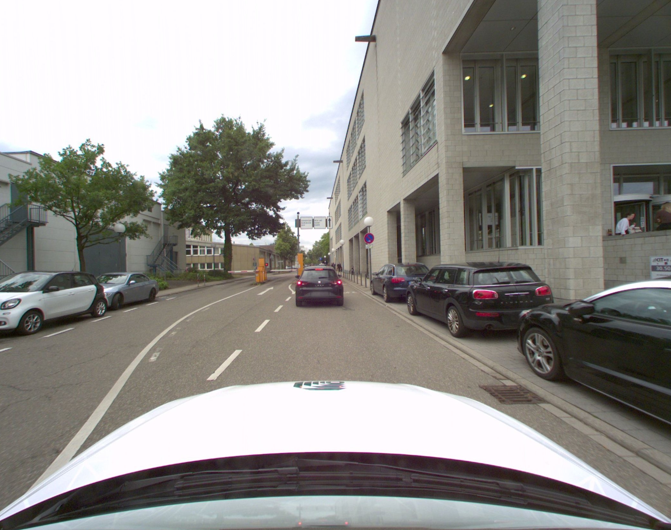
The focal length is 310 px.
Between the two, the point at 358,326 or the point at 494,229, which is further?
the point at 494,229

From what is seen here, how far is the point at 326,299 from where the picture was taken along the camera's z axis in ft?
34.4

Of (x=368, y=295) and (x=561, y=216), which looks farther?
(x=368, y=295)

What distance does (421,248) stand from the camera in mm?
22745

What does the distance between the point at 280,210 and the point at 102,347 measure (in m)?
30.4

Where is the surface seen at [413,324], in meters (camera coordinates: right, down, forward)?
(1.90, 1.47, 7.89)

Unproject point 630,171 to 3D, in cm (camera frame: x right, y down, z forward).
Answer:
(1155, -363, 1306)

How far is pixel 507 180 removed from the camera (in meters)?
12.5

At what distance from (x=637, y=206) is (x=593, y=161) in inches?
402

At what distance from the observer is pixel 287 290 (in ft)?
60.7

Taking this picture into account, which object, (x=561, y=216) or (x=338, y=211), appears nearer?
(x=561, y=216)

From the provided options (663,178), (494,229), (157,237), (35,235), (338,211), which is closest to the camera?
(494,229)

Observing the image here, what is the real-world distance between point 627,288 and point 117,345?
25.7 ft

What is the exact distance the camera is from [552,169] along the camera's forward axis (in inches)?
259

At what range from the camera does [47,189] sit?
13.4m

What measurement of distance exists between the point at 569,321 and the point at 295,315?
6.84 meters

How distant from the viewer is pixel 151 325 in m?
8.07

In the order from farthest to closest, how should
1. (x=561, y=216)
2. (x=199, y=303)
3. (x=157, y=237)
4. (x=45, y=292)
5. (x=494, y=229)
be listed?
(x=157, y=237), (x=494, y=229), (x=199, y=303), (x=45, y=292), (x=561, y=216)

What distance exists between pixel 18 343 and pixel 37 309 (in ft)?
4.33

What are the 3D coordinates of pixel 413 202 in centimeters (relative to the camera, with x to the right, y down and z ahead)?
(417, -336, 1725)

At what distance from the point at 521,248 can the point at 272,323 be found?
9516 millimetres

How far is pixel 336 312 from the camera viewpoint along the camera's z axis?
32.3ft

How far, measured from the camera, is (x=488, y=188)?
14.6 meters
